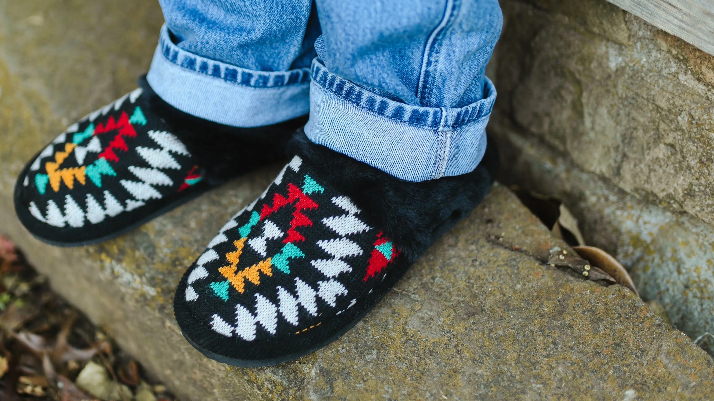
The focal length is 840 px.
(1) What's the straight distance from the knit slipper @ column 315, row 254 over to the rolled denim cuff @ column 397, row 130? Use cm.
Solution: roughly 10.4 cm
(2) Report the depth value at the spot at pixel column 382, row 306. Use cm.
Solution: It's about 61.4 cm away.
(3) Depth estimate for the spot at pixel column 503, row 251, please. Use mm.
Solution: Maybe 639 mm.
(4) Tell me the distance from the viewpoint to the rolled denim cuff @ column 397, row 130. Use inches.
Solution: Approximately 21.9 in.
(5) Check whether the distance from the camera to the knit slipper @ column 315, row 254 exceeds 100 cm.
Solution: No.
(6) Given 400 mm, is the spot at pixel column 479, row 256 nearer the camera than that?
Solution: No.
